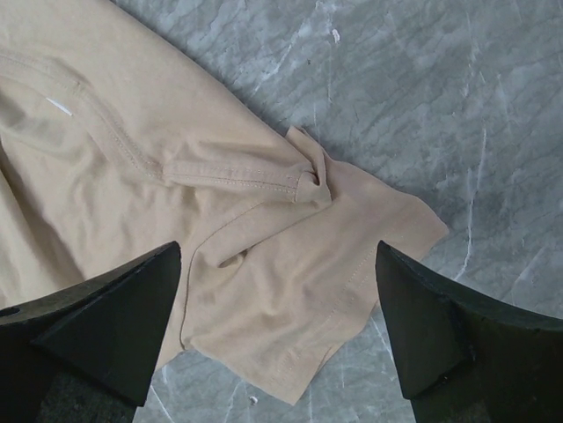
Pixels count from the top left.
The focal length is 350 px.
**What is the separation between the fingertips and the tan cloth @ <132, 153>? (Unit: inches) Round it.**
7 in

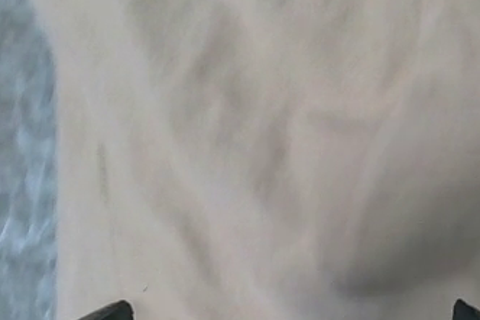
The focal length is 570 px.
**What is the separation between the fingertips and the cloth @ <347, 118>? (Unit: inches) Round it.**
3 in

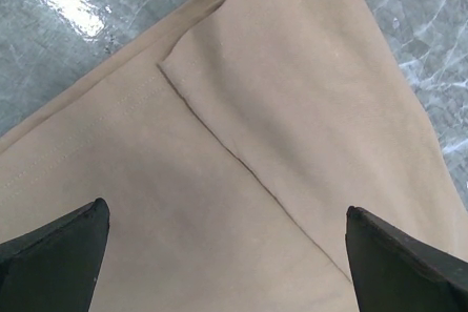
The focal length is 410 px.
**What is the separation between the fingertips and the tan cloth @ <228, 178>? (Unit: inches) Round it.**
5 in

